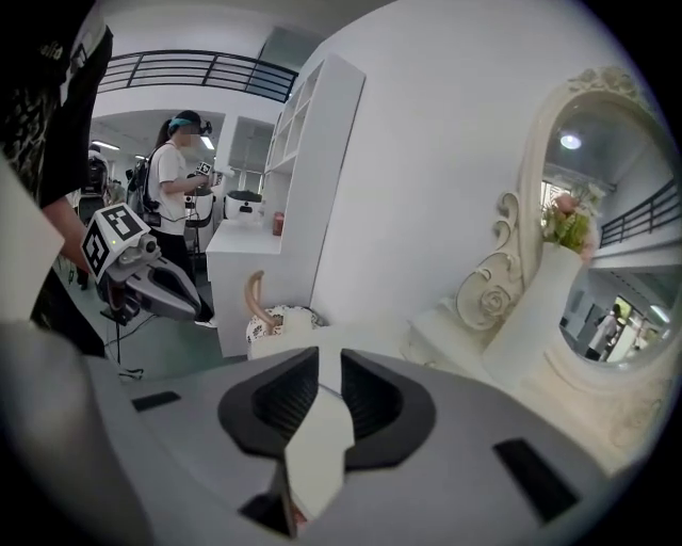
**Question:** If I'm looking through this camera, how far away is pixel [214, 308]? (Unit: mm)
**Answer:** Maybe 732 mm.

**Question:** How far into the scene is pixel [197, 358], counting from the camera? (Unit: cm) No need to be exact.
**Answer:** I'd estimate 79 cm.

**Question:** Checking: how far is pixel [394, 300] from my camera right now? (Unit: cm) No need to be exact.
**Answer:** Estimated at 52 cm.

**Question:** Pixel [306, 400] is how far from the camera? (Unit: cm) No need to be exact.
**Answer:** Pixel [306, 400] sits about 9 cm away.

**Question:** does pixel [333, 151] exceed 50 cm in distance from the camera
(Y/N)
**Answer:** Y

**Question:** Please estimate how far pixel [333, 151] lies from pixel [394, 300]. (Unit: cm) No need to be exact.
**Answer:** Looks like 76 cm.

